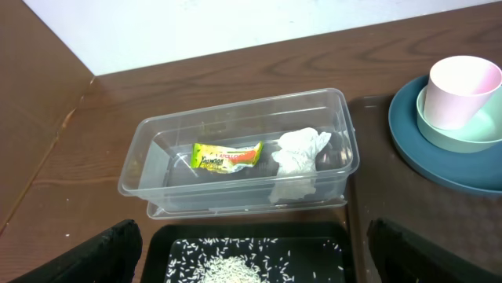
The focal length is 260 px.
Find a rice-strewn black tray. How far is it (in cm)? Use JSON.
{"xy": [296, 243], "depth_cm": 34.6}
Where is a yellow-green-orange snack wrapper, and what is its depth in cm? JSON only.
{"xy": [222, 159], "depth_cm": 42.5}
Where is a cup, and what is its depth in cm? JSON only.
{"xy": [466, 75], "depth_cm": 33.8}
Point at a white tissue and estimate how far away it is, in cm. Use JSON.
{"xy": [302, 142], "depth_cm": 39.3}
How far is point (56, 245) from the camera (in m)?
0.444
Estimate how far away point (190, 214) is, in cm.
40.3
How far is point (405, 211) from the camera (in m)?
0.335
